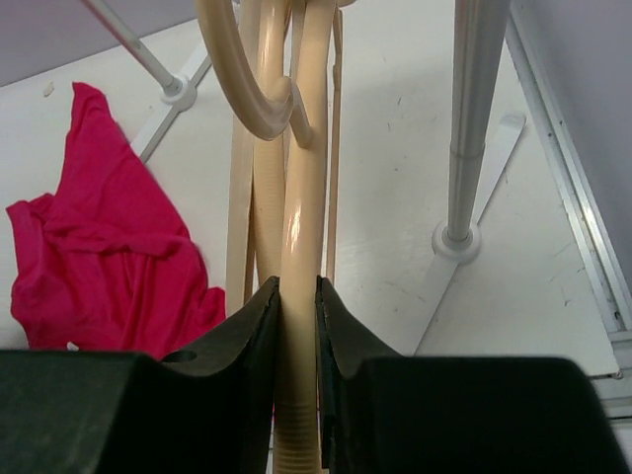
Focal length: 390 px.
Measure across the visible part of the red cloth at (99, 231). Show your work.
Physical size: about 29.7 cm
Endpoints: (16, 280), (164, 194)
Size in the image = sqrt((164 - 16)^2 + (280 - 194)^2) = 171 px
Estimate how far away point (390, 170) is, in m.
0.550
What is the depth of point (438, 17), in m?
0.591
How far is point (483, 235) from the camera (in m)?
0.494
